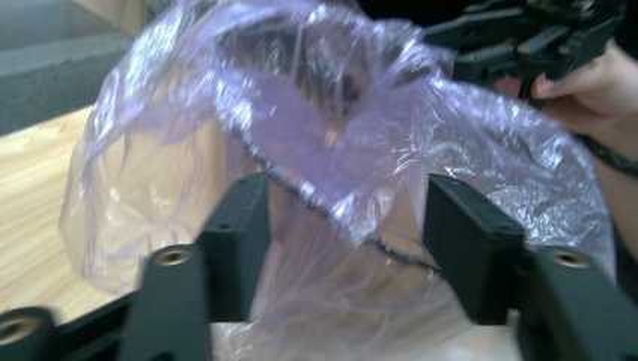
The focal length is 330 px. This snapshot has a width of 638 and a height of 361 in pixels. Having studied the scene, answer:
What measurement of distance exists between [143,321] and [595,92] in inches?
12.57

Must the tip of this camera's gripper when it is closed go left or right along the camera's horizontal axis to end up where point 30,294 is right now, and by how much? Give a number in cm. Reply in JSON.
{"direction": "left", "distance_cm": 25.3}

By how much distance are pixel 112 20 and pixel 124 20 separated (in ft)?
0.33

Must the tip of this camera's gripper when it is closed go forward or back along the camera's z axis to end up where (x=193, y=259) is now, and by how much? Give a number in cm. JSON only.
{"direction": "back", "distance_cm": 4.8}

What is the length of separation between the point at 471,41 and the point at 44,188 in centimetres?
43.7

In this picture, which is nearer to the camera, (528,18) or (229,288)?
(229,288)

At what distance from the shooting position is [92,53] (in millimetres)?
1596

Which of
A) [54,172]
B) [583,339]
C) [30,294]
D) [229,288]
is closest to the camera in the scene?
[583,339]

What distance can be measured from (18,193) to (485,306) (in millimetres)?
429

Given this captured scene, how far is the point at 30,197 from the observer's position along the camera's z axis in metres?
0.33

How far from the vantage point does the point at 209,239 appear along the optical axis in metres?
0.07

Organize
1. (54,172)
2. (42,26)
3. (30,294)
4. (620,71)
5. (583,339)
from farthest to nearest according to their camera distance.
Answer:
(42,26) > (54,172) > (30,294) > (620,71) > (583,339)

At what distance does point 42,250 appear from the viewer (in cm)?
30.0

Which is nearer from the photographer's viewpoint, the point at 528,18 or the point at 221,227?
the point at 221,227

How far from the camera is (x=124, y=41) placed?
1750mm

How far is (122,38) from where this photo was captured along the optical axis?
177.1cm

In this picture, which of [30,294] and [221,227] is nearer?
[221,227]

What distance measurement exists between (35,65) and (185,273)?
6.183ft

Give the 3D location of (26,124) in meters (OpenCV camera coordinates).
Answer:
(-1.064, -0.204, 1.182)

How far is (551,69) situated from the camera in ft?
0.70

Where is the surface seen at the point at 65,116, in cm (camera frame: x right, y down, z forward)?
(-32.6, -8.2, 41.8)

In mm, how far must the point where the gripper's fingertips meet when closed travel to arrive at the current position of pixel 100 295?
287

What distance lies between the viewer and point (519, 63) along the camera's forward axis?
8.41 inches

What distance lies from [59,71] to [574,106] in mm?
1838

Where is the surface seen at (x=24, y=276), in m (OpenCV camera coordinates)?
(-0.255, 0.084, 0.281)

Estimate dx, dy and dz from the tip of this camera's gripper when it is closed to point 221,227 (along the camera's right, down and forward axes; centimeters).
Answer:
(-3.1, 0.4, -4.2)

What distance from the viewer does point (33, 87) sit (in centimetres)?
131.8
